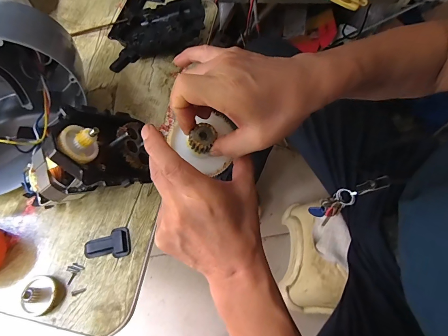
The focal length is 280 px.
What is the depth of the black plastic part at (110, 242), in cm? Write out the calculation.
Edges: (84, 253), (130, 239)
Physical span ≈ 6.7 cm
Span in the image = sqrt((130 - 84)^2 + (253 - 239)^2) = 48 px
Depth = focal length * physical span / span in the image = 280 * 6.7 / 48 = 39.1 cm
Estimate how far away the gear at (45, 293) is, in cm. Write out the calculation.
Edges: (25, 312), (58, 279)
Physical span ≈ 5.7 cm
Span in the image = sqrt((58 - 25)^2 + (312 - 279)^2) = 47 px
Depth = focal length * physical span / span in the image = 280 * 5.7 / 47 = 34.0 cm
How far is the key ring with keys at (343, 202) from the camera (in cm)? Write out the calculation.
Edges: (316, 217), (385, 176)
Physical span ≈ 14.8 cm
Span in the image = sqrt((385 - 316)^2 + (217 - 176)^2) = 80 px
Depth = focal length * physical span / span in the image = 280 * 14.8 / 80 = 51.8 cm
